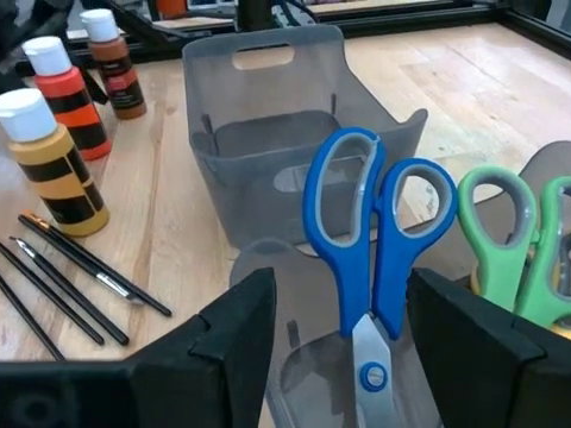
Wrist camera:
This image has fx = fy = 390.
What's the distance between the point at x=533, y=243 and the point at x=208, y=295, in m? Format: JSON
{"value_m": 0.180}
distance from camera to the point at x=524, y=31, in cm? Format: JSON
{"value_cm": 53.2}
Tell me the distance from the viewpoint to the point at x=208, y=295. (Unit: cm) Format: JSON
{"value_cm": 24.0}
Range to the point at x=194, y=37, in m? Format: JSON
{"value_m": 0.533}
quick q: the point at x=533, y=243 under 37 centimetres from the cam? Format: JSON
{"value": true}
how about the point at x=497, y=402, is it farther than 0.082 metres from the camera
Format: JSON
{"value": false}
